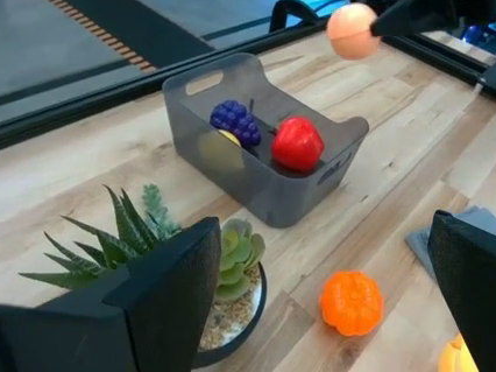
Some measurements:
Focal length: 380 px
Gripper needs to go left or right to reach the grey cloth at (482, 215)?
right
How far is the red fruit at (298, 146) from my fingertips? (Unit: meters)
0.309 meters
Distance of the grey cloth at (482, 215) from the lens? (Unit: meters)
0.426 meters
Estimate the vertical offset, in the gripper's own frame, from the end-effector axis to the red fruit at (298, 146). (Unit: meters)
down: 0.067 meters
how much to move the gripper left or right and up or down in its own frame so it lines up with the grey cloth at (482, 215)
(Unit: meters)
right: 0.209 meters / down: 0.142 meters
